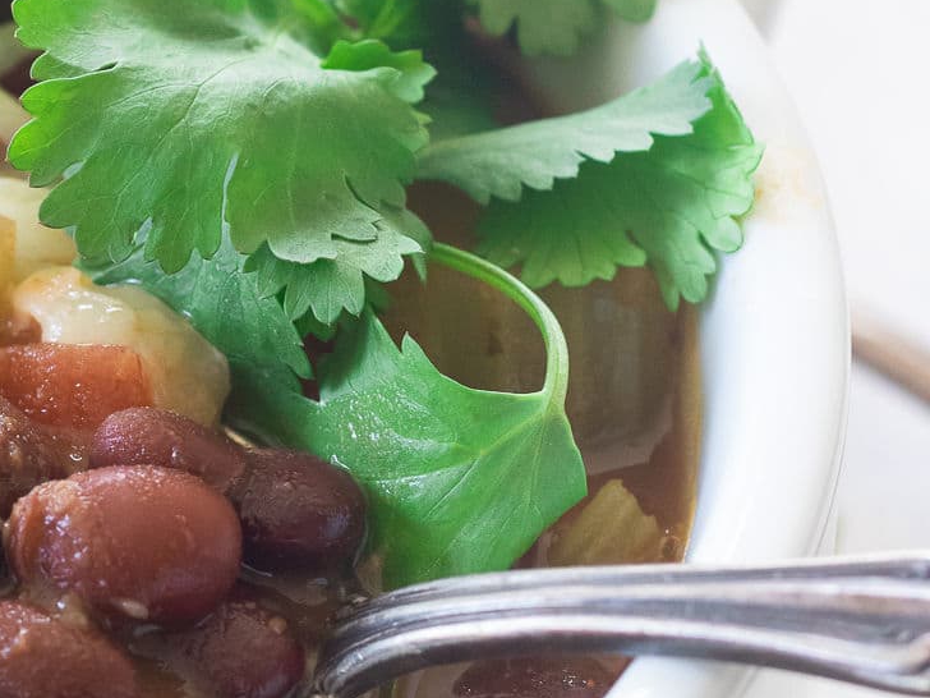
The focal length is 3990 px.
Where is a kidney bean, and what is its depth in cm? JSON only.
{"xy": [130, 542], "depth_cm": 24.7}
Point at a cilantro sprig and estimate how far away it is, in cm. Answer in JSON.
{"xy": [328, 104], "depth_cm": 26.2}
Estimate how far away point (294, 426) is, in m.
0.263
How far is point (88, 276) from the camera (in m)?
0.267
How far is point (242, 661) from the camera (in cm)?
24.7
